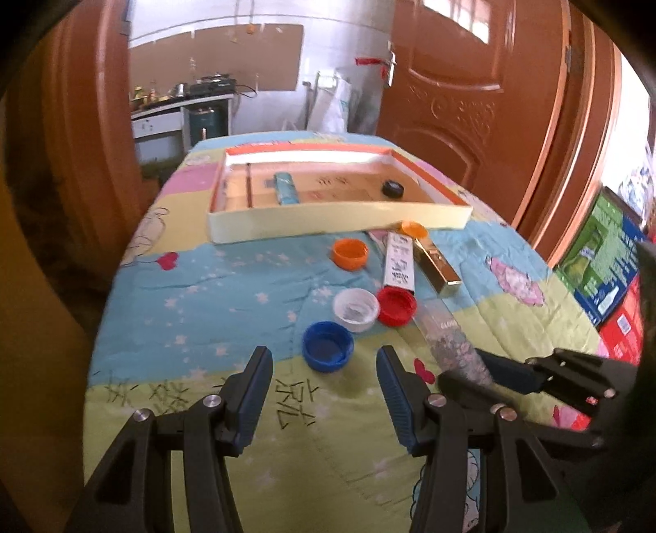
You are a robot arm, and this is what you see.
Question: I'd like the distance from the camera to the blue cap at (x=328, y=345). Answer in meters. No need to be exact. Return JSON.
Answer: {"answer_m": 0.15}

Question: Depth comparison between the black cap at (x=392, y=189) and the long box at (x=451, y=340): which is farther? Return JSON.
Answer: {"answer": "black cap"}

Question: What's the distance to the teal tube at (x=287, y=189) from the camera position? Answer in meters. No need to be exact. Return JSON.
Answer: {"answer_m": 0.27}

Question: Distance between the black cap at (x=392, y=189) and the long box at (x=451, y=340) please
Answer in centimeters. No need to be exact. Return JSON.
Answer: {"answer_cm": 23}

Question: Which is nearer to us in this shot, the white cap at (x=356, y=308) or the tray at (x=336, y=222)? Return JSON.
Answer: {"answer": "white cap"}

